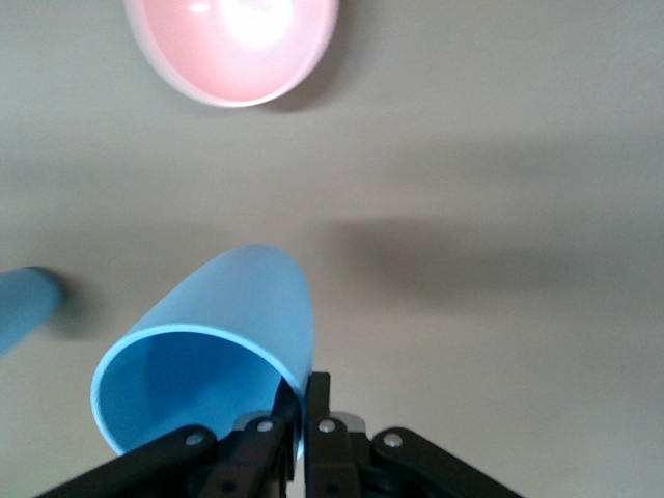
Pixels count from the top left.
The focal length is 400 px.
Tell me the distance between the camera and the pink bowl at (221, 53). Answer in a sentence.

The image puts the pink bowl at (221, 53) at a depth of 30.5 cm.

